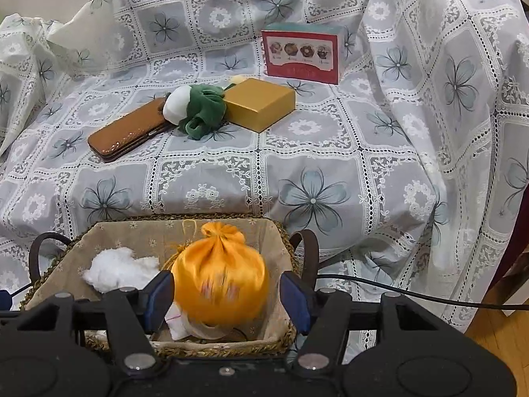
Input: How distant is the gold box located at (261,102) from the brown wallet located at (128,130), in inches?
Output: They're about 7.4 in apart.
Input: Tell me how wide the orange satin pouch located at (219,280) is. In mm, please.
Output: Approximately 77 mm.
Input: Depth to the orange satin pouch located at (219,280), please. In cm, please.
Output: Maybe 21.6 cm.
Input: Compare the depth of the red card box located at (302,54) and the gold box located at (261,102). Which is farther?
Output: The red card box.
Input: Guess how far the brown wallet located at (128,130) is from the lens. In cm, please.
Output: 39.6 cm.
